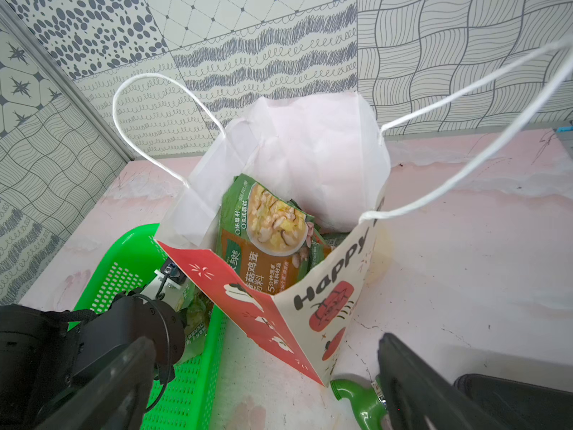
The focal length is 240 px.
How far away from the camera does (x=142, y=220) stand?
605mm

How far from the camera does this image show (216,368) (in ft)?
1.000

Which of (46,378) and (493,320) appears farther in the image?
(493,320)

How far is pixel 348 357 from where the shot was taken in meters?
0.340

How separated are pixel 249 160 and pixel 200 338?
27.8cm

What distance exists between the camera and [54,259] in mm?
593

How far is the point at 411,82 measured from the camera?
0.505 metres

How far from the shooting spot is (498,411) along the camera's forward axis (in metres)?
0.239

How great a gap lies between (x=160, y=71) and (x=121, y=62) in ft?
0.372

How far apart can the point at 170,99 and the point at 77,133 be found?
34.8 cm

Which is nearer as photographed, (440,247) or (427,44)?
(440,247)

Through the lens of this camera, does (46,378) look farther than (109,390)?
Yes

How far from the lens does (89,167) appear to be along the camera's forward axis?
72.7 cm

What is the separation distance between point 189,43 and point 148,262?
0.456 metres

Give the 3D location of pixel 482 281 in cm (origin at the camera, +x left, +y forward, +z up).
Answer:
(-26.7, 36.3, -8.6)

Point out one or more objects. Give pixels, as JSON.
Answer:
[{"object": "red-fronted paper bag", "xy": [257, 309]}]

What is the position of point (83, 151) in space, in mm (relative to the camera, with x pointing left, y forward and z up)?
(658, 708, 191)

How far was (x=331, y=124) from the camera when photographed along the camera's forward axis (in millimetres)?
261
